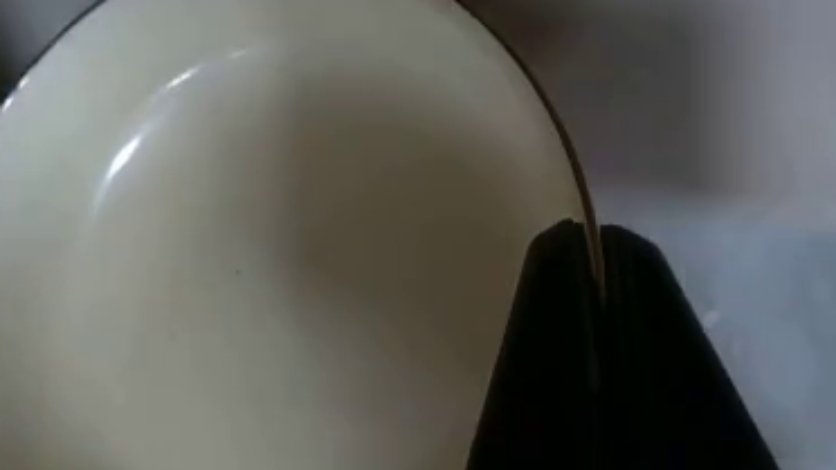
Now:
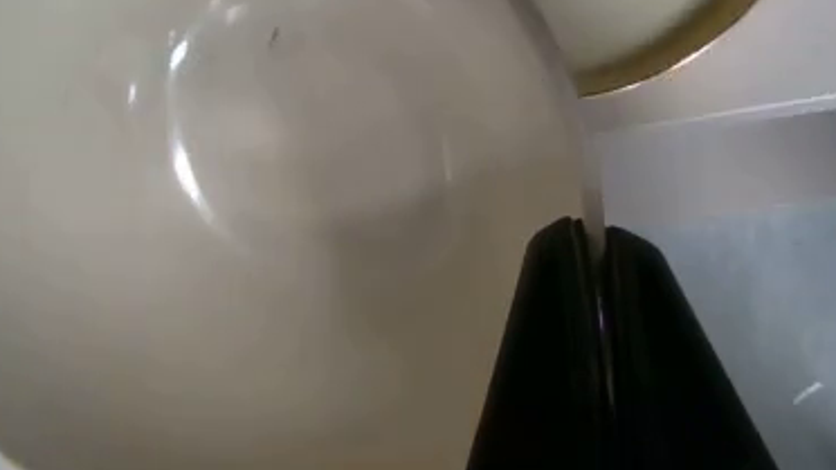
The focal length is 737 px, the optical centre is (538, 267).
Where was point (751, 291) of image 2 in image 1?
[713, 283]
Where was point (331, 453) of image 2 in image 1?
out of view
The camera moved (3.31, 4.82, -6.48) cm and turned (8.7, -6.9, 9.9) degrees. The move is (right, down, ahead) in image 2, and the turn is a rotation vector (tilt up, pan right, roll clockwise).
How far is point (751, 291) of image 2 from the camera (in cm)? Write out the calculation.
In image 1: (713, 283)
Lens distortion: small
With the camera's turn undone = (713, 283) rotated by (-8.7, 6.9, -9.9) degrees = (823, 358)
Shift in x = 823 − 751 = 72 px
Pixels from centre = 823 − 538 = 285 px
Depth = (focal length × move right − pixels from centre × move ahead) ÷ shift = (737 × 3.31 − 285 × (-6.48)) ÷ 72 = (2439.47 − (-1846.8)) ÷ 72 = 4286.27 ÷ 72 = 59.5 cm
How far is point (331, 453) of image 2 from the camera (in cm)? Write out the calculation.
In image 1: out of view, so can't triangulate
Depth ≈ 17.1 cm
